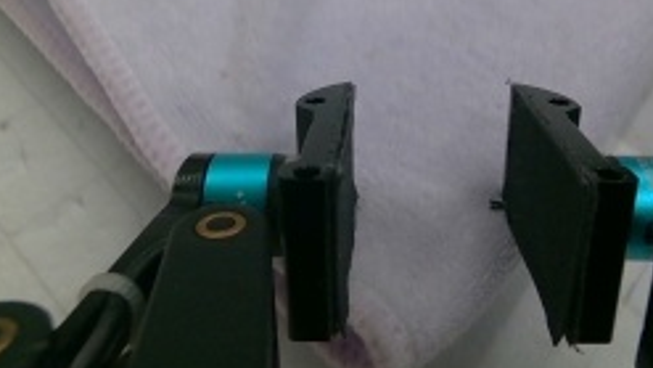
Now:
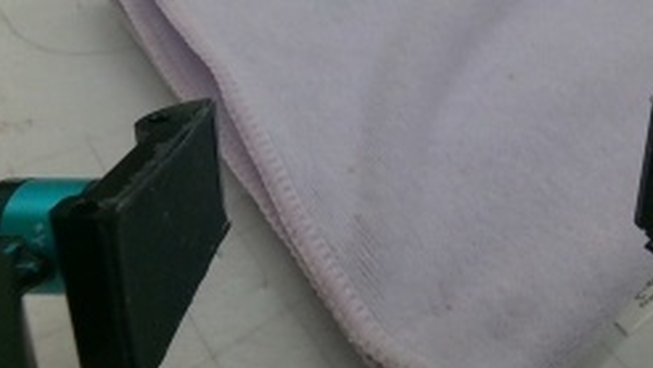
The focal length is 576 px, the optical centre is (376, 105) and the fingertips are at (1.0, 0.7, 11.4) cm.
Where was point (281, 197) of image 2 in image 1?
[134, 114]
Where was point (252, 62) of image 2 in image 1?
out of view
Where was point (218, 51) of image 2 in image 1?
out of view
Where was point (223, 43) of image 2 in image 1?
out of view
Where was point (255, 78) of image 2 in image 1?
out of view
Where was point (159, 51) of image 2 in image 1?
out of view
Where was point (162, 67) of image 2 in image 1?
out of view
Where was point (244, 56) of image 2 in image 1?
out of view
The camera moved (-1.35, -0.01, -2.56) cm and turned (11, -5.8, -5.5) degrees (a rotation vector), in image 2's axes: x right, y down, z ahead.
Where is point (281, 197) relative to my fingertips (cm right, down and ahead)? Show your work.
Match in image 1: (134, 114)
Lens distortion: small
With the camera's turn undone = (134, 114) rotated by (-11, 5.8, 5.5) degrees = (192, 204)
Shift in x = 192 - 281 = -89 px
Pixels from centre = 192 - 376 = -184 px
Depth = (focal length * move right - pixels from centre * move ahead) / shift = (576 * (-1.35) - (-184) * (-2.56)) / (-89) = (-777.6 - 471.04) / (-89) = -1248.64 / (-89) = 14.0 cm
Right of the camera = (x - centre x) * depth / focal length = (281 - 376) * 14.0 / 576 = -2.3 cm
Down from the camera = (y - centre y) * depth / focal length = (197 - 105) * 14.0 / 576 = 2.2 cm
From the fingertips = (right, down, depth) - fingertips = (-2.3, 2.2, 14.0) - (1.0, 0.7, 11.4) = (-3.3, 1.5, 2.6) cm
Would closing now pinch that exact spot? no
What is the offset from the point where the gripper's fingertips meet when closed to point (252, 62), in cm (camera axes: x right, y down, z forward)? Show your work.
Match in image 1: out of view, so can't triangulate
Depth by eye ~ 17.8 cm
Right of the camera = (x - centre x) * depth / focal length = (252 - 376) * 17.8 / 576 = -3.8 cm
Down from the camera = (y - centre y) * depth / focal length = (62 - 105) * 17.8 / 576 = -1.3 cm
From the fingertips = (right, down, depth) - fingertips = (-3.8, -1.3, 17.8) - (1.0, 0.7, 11.4) = (-4.8, -2.0, 6.4) cm
Would closing now pinch that exact spot? no
